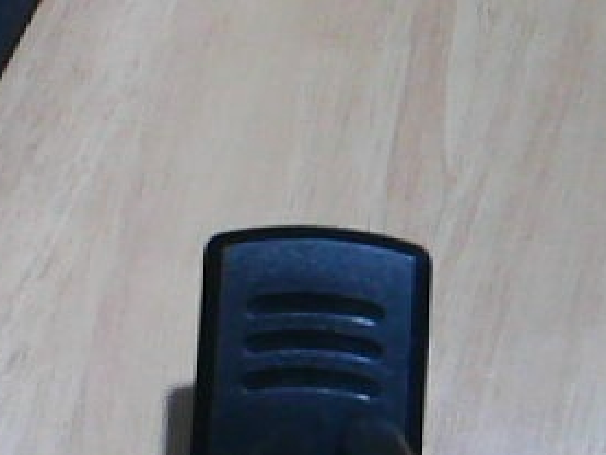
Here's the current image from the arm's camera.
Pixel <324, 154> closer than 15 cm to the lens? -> no
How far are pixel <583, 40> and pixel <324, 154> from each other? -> about 73 mm
